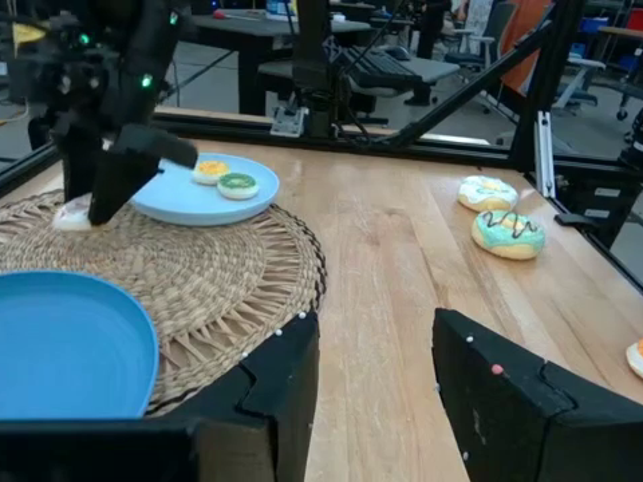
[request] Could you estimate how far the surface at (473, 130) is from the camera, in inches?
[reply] 128.0 in.
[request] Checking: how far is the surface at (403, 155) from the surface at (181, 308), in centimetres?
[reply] 50.7 cm.
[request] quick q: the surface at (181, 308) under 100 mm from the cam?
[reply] No.
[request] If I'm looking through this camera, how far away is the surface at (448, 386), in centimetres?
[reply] 9.3 cm.
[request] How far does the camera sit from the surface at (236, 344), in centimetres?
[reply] 33.2 cm.
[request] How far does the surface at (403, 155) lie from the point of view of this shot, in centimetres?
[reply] 74.7 cm.
